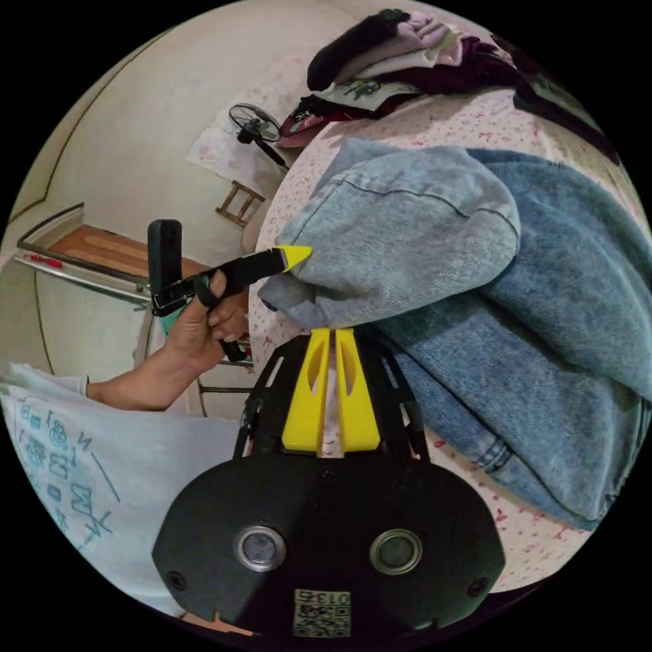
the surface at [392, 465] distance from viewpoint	4.7 cm
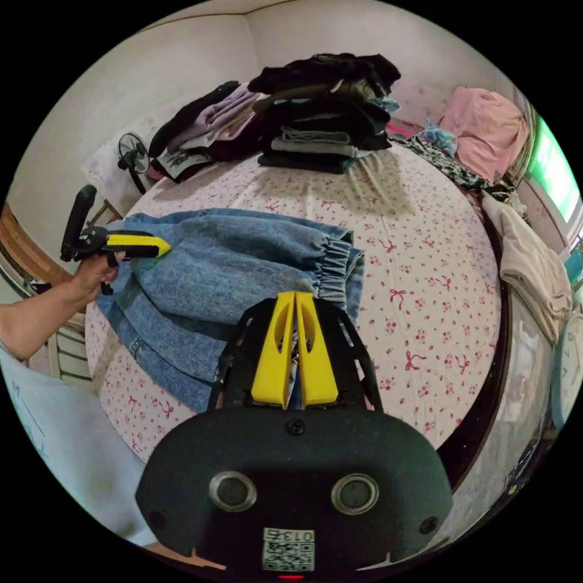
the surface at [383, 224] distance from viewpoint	32.0 cm
